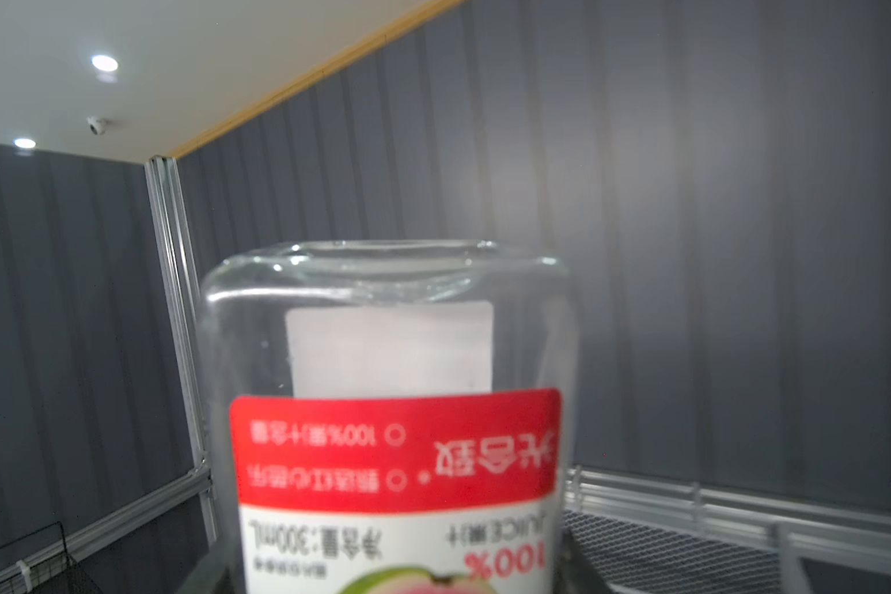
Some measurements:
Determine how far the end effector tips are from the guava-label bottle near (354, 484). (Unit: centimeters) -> 5 centimeters.
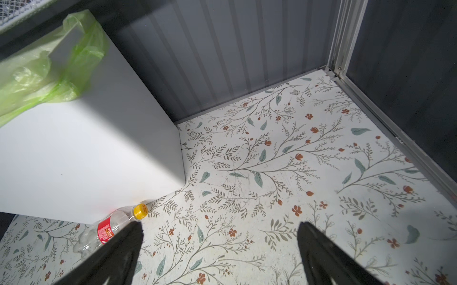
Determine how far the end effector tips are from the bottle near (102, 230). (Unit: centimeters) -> 37 centimeters.
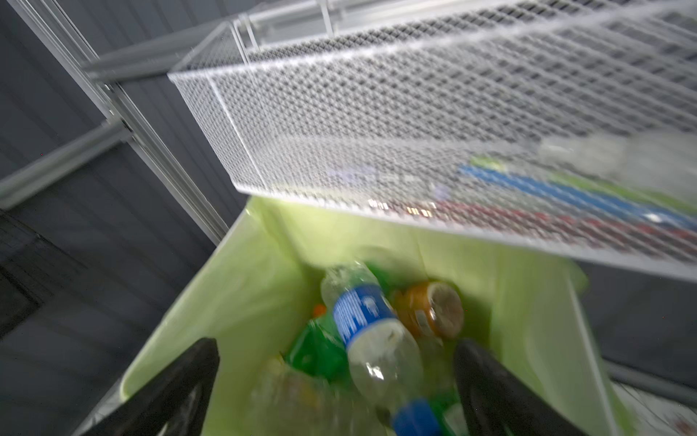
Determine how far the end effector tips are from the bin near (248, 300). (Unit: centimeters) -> 21 centimeters.
